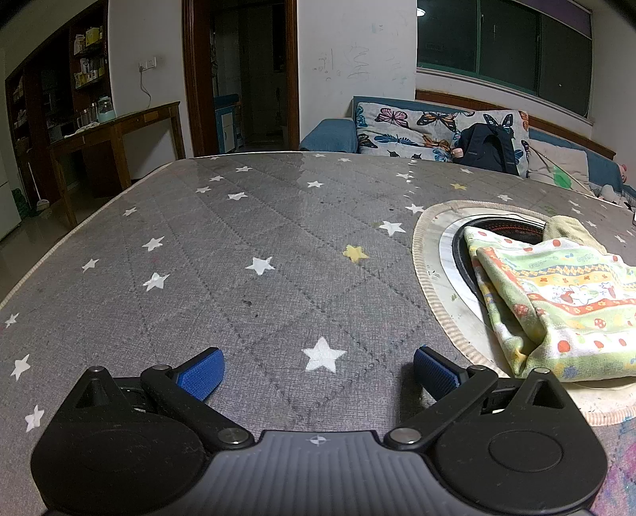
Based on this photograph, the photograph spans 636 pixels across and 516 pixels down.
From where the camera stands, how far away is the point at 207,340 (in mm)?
167

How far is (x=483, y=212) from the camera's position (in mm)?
317

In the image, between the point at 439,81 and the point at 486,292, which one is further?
the point at 439,81

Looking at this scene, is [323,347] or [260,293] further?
[260,293]

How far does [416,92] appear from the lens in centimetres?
163.5

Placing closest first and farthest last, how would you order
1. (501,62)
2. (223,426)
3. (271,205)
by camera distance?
(223,426) → (271,205) → (501,62)

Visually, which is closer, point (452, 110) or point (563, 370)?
point (563, 370)

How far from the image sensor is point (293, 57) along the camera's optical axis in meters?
1.54

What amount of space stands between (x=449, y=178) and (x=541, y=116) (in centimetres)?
247.7

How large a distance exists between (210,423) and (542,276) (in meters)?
0.25

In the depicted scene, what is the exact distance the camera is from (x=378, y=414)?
0.429 ft

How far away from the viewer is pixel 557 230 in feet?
0.79

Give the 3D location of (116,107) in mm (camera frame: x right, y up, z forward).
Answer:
(-1747, 1475, 1758)

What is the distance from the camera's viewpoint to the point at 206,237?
0.27 m

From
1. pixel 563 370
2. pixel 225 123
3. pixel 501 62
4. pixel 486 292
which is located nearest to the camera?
pixel 563 370

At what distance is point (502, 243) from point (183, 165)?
21.02 inches

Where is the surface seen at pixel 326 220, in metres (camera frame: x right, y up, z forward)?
(0.006, 0.057, 0.286)

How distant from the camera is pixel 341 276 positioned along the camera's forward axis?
21.6 cm

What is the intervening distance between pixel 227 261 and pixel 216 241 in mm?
37

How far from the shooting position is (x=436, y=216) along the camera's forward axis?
0.986 feet

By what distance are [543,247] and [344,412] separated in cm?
22.9

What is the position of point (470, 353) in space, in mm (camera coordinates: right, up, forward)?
(90, -45, 157)

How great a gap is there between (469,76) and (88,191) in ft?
12.87
